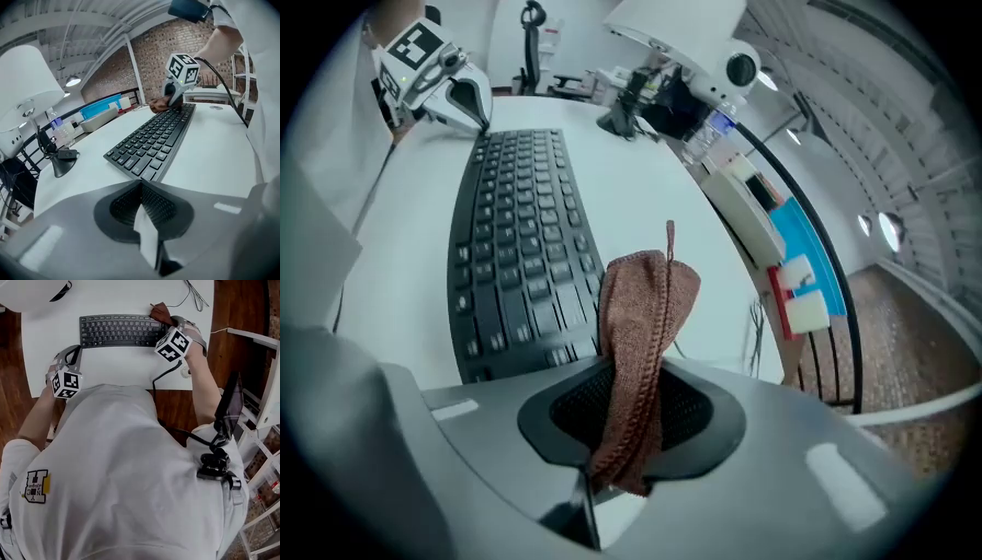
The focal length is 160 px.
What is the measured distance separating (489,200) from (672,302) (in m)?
0.18

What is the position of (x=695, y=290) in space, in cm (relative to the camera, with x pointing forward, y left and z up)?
(12.1, -4.7, -1.0)

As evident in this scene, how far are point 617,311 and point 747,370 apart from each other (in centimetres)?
23.7

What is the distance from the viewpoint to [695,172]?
0.38 metres

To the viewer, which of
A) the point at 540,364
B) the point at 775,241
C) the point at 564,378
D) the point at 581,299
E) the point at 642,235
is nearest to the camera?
the point at 564,378

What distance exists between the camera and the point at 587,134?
0.25 meters

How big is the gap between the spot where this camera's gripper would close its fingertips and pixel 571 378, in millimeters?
44

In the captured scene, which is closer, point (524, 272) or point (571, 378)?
point (571, 378)

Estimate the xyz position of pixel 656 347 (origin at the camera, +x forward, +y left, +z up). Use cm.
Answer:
(9.2, -1.4, -4.1)

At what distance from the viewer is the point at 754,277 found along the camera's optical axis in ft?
1.02

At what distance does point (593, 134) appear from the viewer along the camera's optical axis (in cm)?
25.9

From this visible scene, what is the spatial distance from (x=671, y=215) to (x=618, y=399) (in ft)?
0.79

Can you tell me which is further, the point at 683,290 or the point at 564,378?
the point at 683,290

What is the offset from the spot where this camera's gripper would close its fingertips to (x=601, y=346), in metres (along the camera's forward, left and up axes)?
(0.014, 0.017, 0.000)

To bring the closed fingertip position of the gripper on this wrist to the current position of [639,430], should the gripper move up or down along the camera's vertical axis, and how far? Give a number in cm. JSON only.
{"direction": "down", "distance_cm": 2.8}

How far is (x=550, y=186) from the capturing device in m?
0.15

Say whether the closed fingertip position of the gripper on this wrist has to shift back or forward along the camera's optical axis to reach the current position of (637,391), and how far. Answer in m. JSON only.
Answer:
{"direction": "back", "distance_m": 0.029}

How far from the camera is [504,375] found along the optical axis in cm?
8.4

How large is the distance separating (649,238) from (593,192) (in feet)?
0.31

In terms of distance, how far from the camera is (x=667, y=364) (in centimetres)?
8.6

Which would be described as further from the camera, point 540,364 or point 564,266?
point 564,266

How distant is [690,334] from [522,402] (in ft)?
0.57

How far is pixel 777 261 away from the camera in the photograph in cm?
28.8

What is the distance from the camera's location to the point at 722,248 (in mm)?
277

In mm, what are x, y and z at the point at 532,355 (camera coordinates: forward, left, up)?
(96, 68, -54)

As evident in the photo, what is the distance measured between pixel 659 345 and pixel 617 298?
0.04 meters

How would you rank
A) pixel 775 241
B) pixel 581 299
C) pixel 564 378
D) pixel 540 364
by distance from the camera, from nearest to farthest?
pixel 564 378 < pixel 540 364 < pixel 581 299 < pixel 775 241
